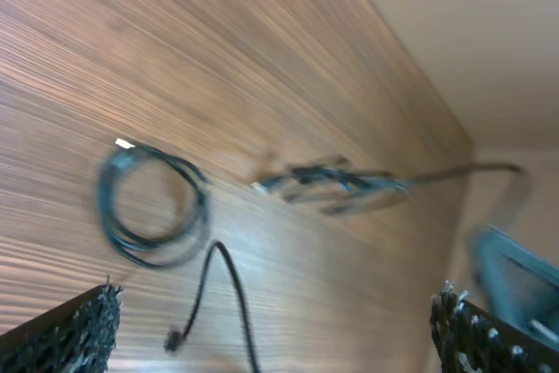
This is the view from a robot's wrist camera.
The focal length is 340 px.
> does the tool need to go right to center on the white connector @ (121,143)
no
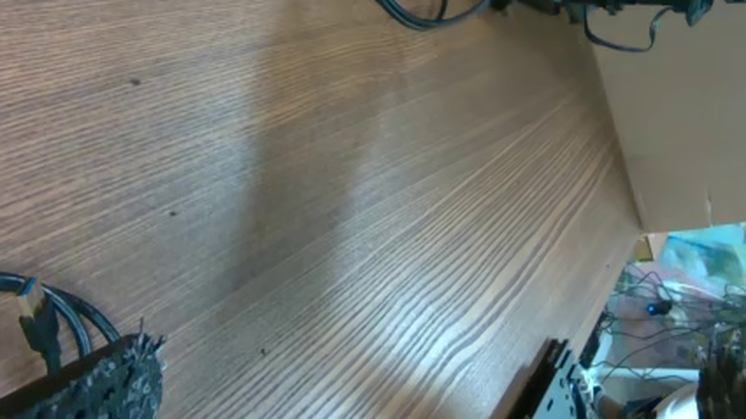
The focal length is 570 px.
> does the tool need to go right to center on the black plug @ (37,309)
no
